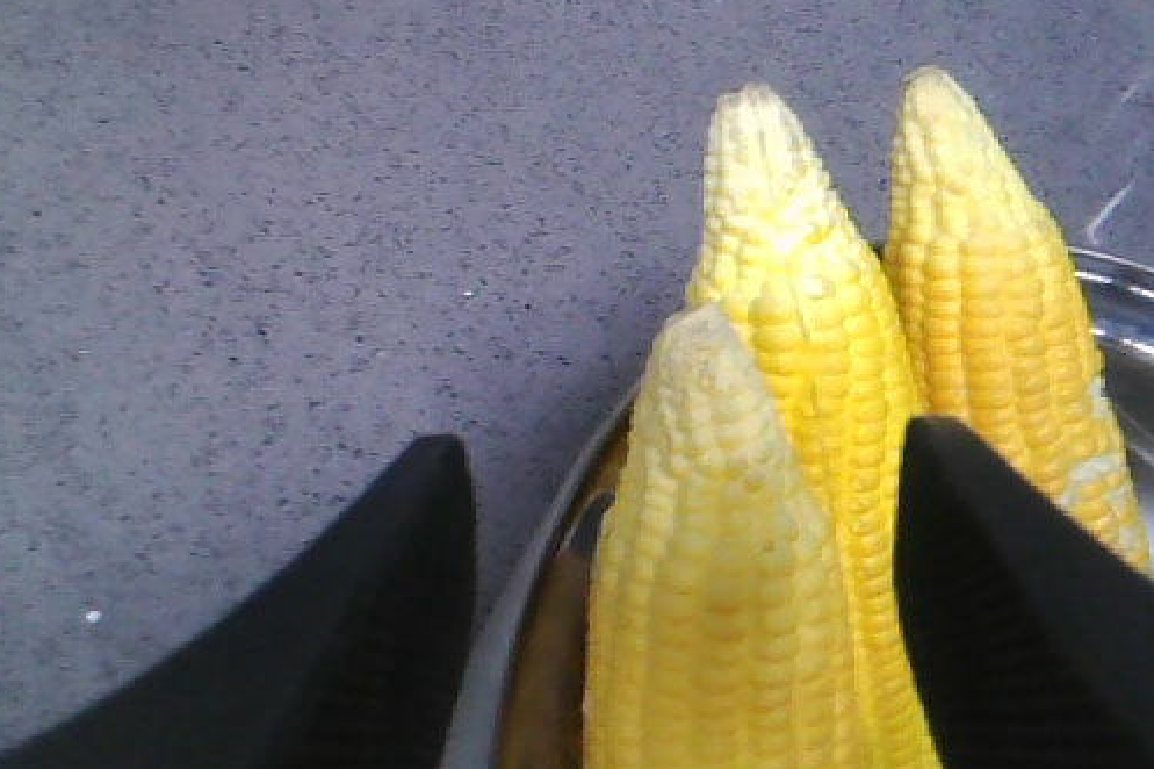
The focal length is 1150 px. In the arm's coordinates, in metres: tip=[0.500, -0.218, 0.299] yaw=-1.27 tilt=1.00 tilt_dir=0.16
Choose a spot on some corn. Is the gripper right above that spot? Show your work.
Corn: pixel (718, 705)
Going straight down, the gripper lands at: (552, 709)
Offset right in the picture ≈ 0.022 m
Offset up in the picture ≈ -0.004 m
Picture right, in the arm's axes = (cos(yaw), sin(yaw)) = (cos(-1.27), sin(-1.27)) = (0.296, -0.955)
Picture up, in the arm's axes = (-sin(yaw), cos(yaw)) = (0.955, 0.296)
Move = offset right × picture right + offset up × picture up = 0.022 × (0.296, -0.955) + (-0.004) × (0.955, 0.296) = (0.003, -0.022) m
Target = tip + move = (0.500, -0.218) + (0.003, -0.022) = (0.503, -0.240) m
Distance to move = √(0.003² + (-0.022)²) = 0.022 m
Lined up (within 0.02 m)? 0.022 ≥ 0.02, so no
